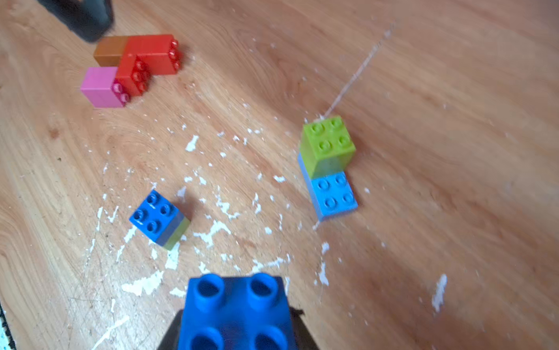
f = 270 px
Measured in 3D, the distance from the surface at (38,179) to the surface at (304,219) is 29.3 cm.
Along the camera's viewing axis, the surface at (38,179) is 25.7 cm out.
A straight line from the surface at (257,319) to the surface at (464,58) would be 37.1 cm long.
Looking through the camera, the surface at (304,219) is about 25.5 cm away.
